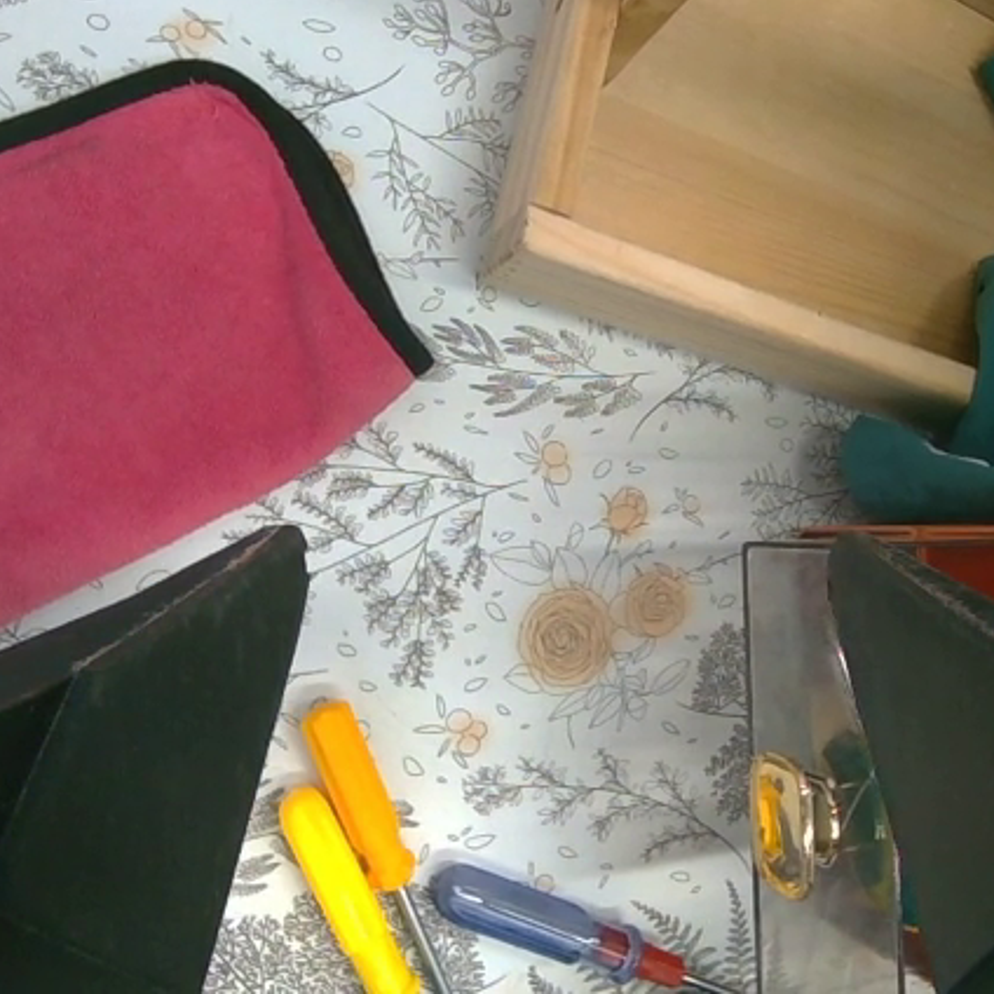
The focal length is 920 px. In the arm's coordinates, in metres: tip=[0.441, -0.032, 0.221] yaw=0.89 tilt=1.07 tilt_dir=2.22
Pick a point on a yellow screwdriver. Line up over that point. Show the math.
Yellow screwdriver: pixel (336, 737)
Going straight down, the gripper lands at: (350, 563)
Error right in the image ~ -0.005 m
Error up in the image ~ -0.058 m
Image right, in the arm's axes = (cos(yaw), sin(yaw)) = (cos(0.89), sin(0.89)) = (0.629, 0.777)
Image up, in the arm's axes = (-sin(yaw), cos(yaw)) = (-0.777, 0.629)
Move = error right * image right + error up * image up = -0.005 * (0.629, 0.777) + (-0.058) * (-0.777, 0.629) = (0.042, -0.040) m
New position = tip + move = (0.441, -0.032) + (0.042, -0.040) = (0.483, -0.072) m
Distance to move = sqrt(0.042**2 + (-0.040)**2) = 0.058 m
Lined up before moving (within 0.02 m)? 0.058 >= 0.02, so no
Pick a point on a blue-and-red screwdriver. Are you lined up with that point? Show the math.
Blue-and-red screwdriver: pixel (481, 901)
Going straight down, the gripper lands at: (350, 563)
Error right in the image ~ 0.048 m
Error up in the image ~ -0.118 m
Image right, in the arm's axes = (cos(yaw), sin(yaw)) = (cos(0.89), sin(0.89)) = (0.629, 0.777)
Image up, in the arm's axes = (-sin(yaw), cos(yaw)) = (-0.777, 0.629)
Move = error right * image right + error up * image up = 0.048 * (0.629, 0.777) + (-0.118) * (-0.777, 0.629) = (0.122, -0.037) m
New position = tip + move = (0.441, -0.032) + (0.122, -0.037) = (0.563, -0.069) m
Distance to move = sqrt(0.122**2 + (-0.037)**2) = 0.127 m
Lined up (within 0.02 m)? 0.127 >= 0.02, so no
